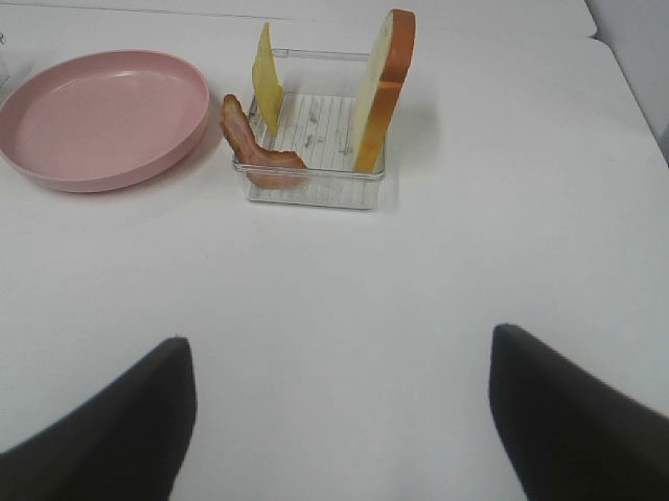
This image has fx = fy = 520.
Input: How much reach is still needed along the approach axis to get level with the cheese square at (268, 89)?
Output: Roughly 0.445 m.
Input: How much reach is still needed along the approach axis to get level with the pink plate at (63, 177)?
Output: Roughly 0.374 m.
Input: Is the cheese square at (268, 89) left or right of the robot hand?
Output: Confirmed: left.
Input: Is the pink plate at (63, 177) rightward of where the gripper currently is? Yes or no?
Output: No
